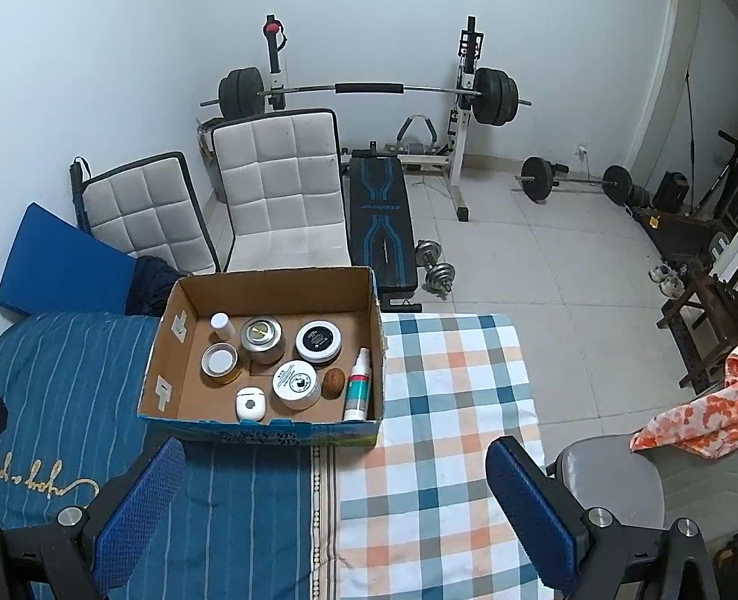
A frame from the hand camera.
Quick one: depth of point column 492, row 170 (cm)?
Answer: 229.9 cm
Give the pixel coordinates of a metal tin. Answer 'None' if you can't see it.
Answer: column 262, row 340
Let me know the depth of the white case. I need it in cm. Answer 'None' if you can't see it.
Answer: 50.6 cm
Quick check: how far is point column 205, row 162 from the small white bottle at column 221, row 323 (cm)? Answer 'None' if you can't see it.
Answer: 169.9 cm
